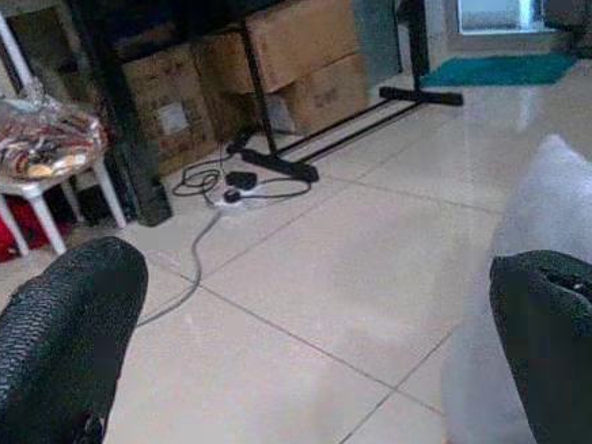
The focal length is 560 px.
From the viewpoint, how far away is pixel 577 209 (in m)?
0.541

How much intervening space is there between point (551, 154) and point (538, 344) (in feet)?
2.057

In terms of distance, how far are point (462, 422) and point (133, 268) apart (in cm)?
68.3

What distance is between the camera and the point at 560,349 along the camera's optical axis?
8.1cm

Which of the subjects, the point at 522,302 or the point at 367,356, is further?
the point at 367,356

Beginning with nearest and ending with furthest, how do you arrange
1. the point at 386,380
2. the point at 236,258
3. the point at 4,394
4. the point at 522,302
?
the point at 4,394 → the point at 522,302 → the point at 386,380 → the point at 236,258

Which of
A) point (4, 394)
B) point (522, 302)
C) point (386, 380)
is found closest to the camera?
point (4, 394)

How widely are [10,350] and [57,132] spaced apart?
1.426 m

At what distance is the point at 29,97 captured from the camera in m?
1.330

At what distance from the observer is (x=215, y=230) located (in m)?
1.455

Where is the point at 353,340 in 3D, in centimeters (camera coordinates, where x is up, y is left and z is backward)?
(-20.9, -10.2, -98.2)

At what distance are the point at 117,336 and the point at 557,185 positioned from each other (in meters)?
0.589

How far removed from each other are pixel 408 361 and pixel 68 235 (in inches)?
44.18

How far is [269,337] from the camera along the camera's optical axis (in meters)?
1.034

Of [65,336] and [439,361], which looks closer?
[65,336]

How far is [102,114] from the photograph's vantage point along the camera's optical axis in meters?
1.446

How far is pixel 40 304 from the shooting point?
6.9 centimetres

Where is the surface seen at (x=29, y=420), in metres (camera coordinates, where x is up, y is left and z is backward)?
(-0.022, 0.030, -0.060)

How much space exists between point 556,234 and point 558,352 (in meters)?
0.509

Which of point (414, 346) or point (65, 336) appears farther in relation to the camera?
point (414, 346)

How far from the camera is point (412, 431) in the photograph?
2.637 feet

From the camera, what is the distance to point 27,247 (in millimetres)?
1557

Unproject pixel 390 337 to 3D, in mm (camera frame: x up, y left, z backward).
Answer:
(-202, -165, -970)
